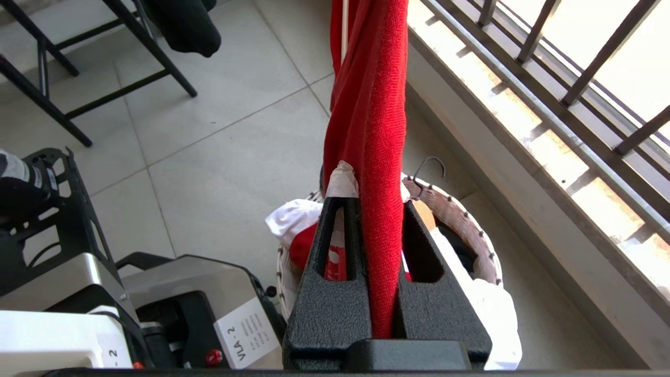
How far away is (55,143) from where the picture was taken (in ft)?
4.015

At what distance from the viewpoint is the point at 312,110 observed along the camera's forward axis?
112.9 cm

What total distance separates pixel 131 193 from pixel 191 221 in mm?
251

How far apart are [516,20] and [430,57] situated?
19.3cm

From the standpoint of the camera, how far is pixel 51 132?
1.248 m

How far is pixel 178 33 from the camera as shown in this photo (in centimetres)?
54.6

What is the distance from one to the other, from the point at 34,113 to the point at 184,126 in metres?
0.664

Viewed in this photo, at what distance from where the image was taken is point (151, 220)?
3.390 feet

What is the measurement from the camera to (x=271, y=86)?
119.7cm

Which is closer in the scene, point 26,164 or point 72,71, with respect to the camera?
point 26,164

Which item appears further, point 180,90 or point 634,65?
point 180,90

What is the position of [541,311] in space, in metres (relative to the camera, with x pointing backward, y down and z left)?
(-0.790, 0.290, -0.483)

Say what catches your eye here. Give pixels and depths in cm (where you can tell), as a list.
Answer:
- basket (461, 215): 57.1 cm
- red cloth (372, 104)

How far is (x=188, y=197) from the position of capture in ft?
3.445

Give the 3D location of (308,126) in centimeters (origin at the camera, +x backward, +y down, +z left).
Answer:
(-110.1, -19.8, 9.1)

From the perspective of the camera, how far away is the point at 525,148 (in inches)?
26.48

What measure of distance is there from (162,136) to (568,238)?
1205 millimetres

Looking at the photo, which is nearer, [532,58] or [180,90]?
[532,58]
